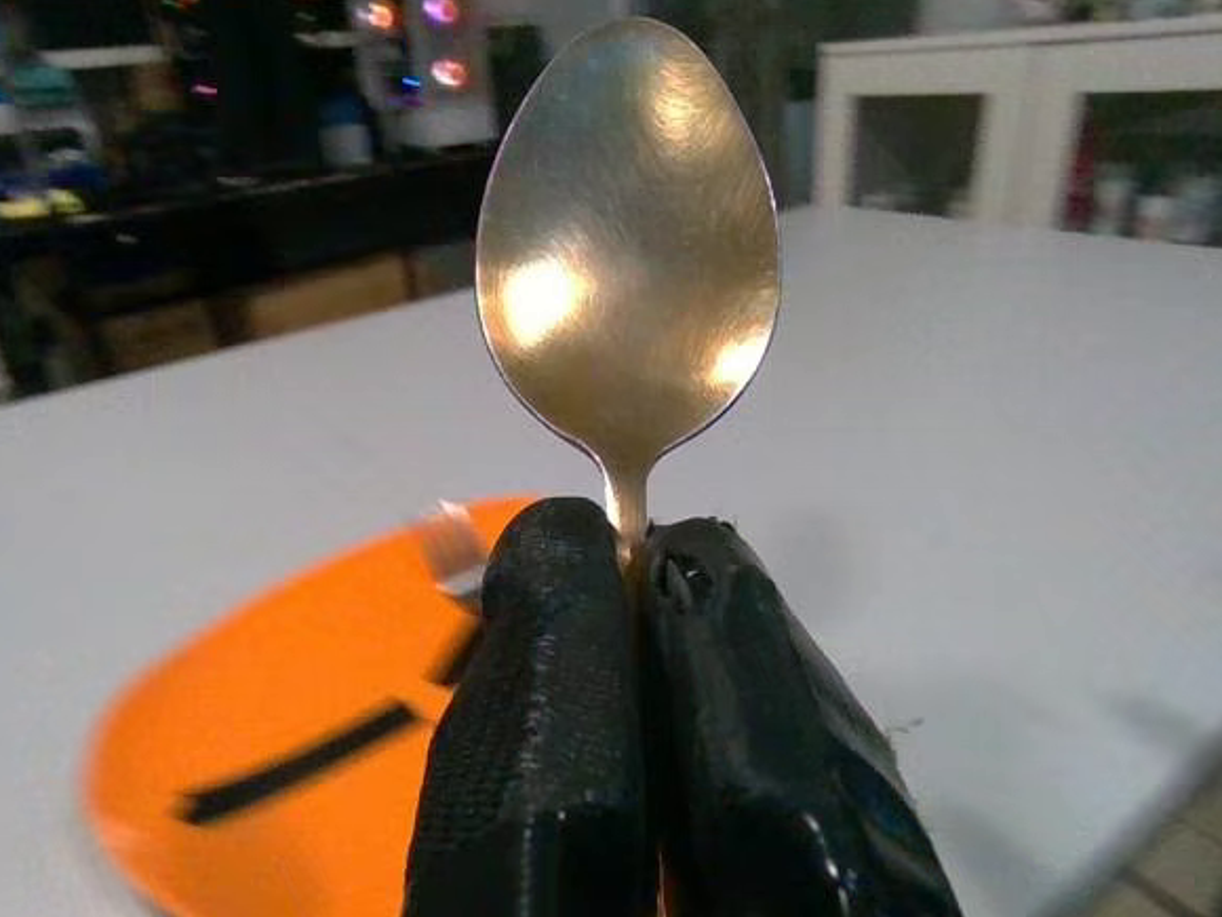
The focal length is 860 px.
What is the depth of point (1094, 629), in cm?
30.2
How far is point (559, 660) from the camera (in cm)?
6.7
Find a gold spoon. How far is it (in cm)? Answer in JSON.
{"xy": [626, 275], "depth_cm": 11.5}
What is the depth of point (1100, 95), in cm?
100.8
